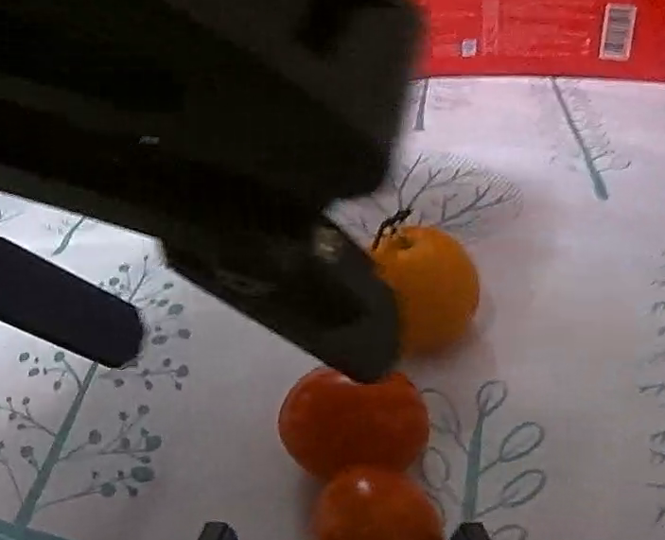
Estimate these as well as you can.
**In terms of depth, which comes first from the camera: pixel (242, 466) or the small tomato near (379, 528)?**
the small tomato near (379, 528)

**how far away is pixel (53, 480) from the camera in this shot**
15.3 cm

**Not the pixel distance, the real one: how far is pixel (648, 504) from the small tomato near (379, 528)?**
7.3 cm

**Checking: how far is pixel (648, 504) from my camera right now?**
12.2 cm

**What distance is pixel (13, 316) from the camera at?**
12.5 cm

